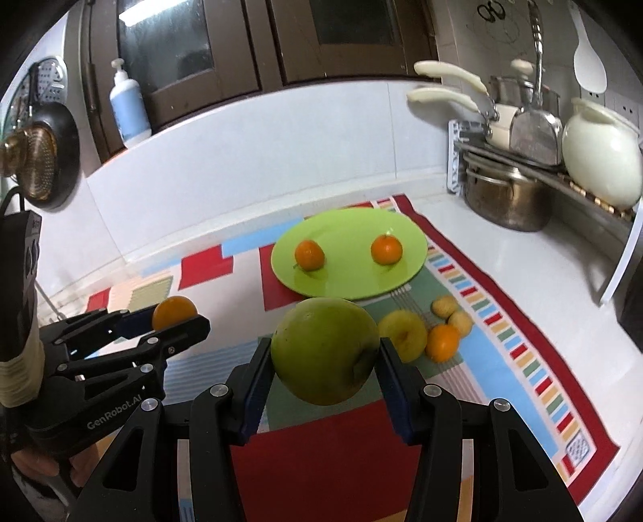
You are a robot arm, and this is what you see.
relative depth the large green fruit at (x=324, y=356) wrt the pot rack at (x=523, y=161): -17cm
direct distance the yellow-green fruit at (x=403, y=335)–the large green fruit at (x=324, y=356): 12cm
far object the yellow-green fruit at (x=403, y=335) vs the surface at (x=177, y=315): The yellow-green fruit at (x=403, y=335)
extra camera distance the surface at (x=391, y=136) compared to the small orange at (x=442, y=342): 21cm
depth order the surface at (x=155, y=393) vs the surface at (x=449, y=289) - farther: The surface at (x=449, y=289)
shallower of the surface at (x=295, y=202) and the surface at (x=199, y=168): The surface at (x=199, y=168)
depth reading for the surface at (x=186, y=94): 31cm
